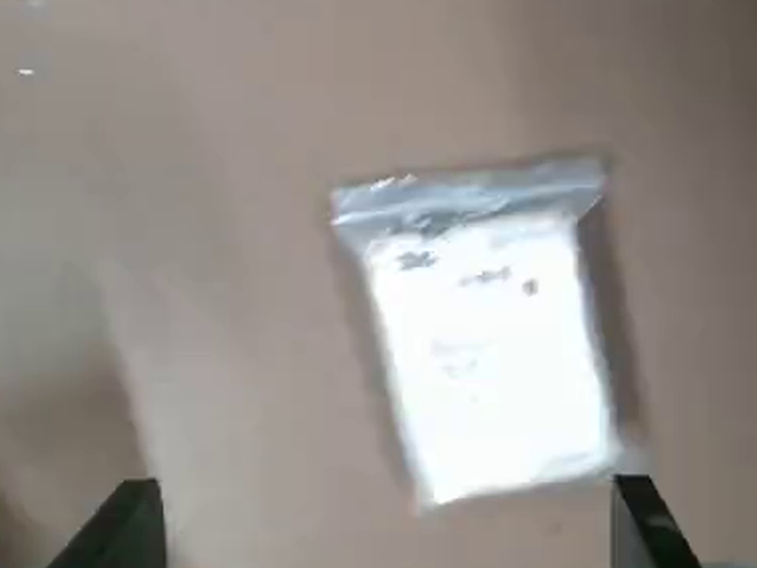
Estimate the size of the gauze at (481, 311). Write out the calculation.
Actual span ≈ 12.1 cm
Edges: (466, 171), (501, 492)
Span in the image = √((501 − 466)² + (492 − 171)²) = 323 px
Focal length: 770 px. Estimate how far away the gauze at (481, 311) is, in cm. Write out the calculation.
Depth = focal length × actual span ÷ span in the image = 770 × 12.1 ÷ 323 = 28.8 cm
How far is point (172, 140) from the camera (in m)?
0.281
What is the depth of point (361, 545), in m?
0.301
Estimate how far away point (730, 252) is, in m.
0.282
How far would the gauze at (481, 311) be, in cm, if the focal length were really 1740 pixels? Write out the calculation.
Depth = focal length × actual span ÷ span in the image = 1740 × 12.1 ÷ 323 = 65.2 cm
